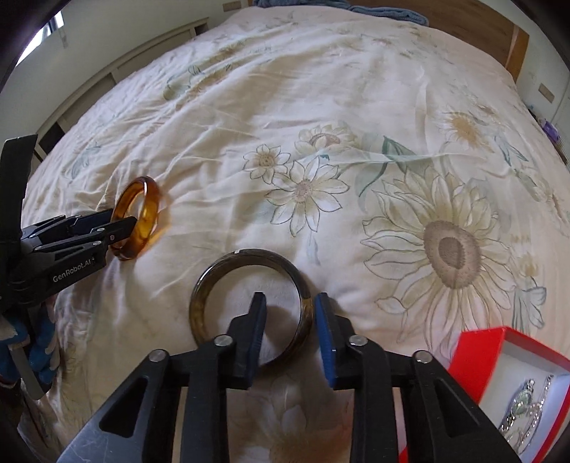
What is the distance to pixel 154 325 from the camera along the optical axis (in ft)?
0.384

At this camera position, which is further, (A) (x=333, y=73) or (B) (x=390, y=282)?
(A) (x=333, y=73)

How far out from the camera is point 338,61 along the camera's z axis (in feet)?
0.845

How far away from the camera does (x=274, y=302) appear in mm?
120

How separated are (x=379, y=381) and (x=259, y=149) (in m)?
0.177

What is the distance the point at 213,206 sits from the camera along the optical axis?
15.1 cm

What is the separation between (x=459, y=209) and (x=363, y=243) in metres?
0.092

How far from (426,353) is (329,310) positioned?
0.049 metres

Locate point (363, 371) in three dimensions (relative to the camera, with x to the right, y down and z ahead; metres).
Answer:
(0.024, 0.042, 0.061)

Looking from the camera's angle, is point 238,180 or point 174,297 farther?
point 238,180

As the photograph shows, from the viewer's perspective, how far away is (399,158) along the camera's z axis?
154 millimetres

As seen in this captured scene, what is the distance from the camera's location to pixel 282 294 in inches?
4.78

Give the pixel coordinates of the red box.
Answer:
[477,349]

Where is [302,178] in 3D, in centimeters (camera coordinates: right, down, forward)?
(0.9, -4.5, 15.2)

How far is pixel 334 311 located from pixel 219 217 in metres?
0.098

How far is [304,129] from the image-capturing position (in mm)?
177

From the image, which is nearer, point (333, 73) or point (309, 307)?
point (309, 307)

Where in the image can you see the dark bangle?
[249, 306]

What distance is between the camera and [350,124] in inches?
6.99
